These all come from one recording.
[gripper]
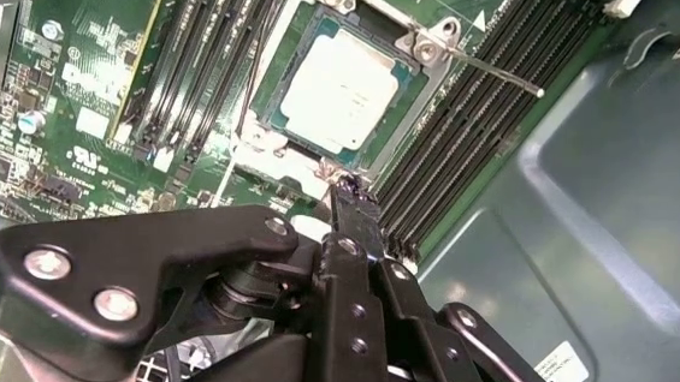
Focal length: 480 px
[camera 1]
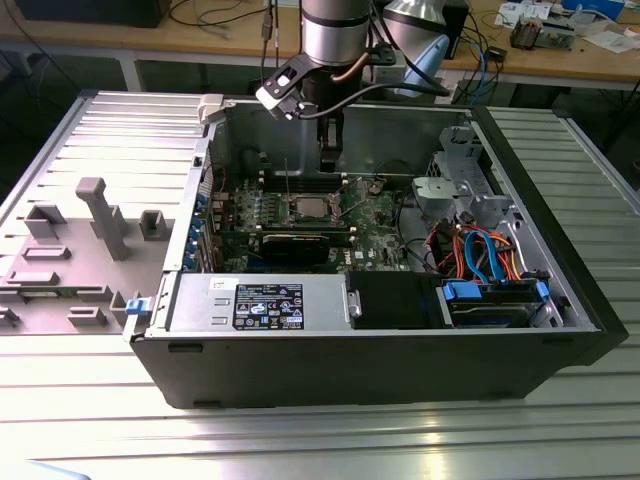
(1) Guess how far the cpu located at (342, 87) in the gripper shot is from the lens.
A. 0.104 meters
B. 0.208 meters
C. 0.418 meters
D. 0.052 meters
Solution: B
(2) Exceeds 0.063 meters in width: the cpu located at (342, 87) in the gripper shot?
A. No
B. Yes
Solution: A
